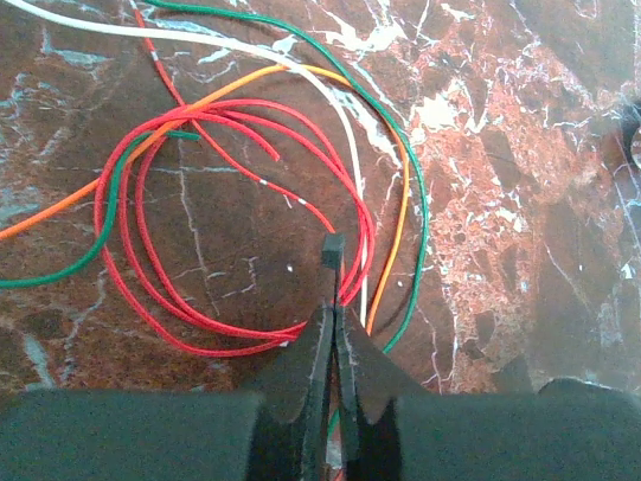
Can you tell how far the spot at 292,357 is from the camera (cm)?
Roughly 10.0 cm.
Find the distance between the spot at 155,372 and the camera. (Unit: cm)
It's 13.2 cm away.
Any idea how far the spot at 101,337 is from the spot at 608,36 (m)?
roughly 0.342 m
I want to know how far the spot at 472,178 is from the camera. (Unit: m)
0.211 m from the camera.
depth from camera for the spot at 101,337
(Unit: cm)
Approximately 12.6 cm.
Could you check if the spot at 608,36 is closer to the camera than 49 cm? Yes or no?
Yes.
